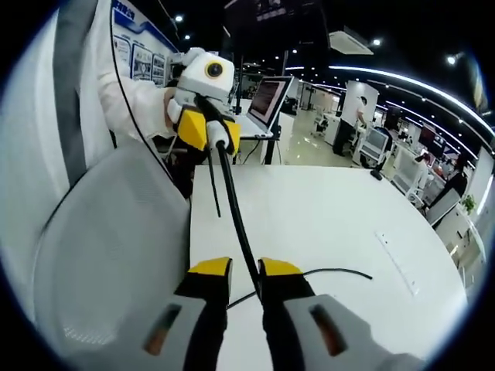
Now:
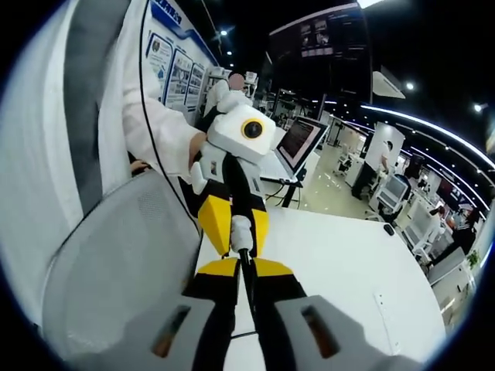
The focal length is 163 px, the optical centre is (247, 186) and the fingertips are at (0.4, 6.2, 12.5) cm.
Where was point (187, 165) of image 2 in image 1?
[163, 119]
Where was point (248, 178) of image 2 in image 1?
[218, 108]
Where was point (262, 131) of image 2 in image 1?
[223, 69]
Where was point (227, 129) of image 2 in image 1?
[193, 73]
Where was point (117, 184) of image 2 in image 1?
[100, 157]
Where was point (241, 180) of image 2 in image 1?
[212, 109]
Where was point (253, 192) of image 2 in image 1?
[223, 113]
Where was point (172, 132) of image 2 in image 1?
[146, 95]
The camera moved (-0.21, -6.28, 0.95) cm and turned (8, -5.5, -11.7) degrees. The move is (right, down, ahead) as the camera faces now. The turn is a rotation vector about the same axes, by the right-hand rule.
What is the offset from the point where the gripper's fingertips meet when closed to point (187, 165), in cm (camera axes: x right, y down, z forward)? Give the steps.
Match in image 1: (163, 119)
Lens distortion: too large to triangulate
Depth by eye ≈ 25.5 cm
Right of the camera ≈ -9.9 cm
Down from the camera ≈ -3.6 cm
From the fingertips = (right, down, depth) - fingertips = (-9.9, -3.6, 25.5) - (0.4, 6.2, 12.5) = (-10.3, -9.8, 13.0) cm
Would closing now pinch that exact spot? no
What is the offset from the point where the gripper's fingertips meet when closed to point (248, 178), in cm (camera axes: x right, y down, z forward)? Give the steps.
Match in image 1: (218, 108)
Lens distortion: too large to triangulate
Depth by eye ≈ 17.8 cm
Right of the camera = (x - centre x) * depth / focal length = (248 - 247) * 17.8 / 163 = 0.1 cm
Down from the camera = (y - centre y) * depth / focal length = (178 - 186) * 17.8 / 163 = -0.9 cm
From the fingertips = (right, down, depth) - fingertips = (0.1, -0.9, 17.8) - (0.4, 6.2, 12.5) = (-0.3, -7.1, 5.3) cm
Would closing now pinch that exact spot? no
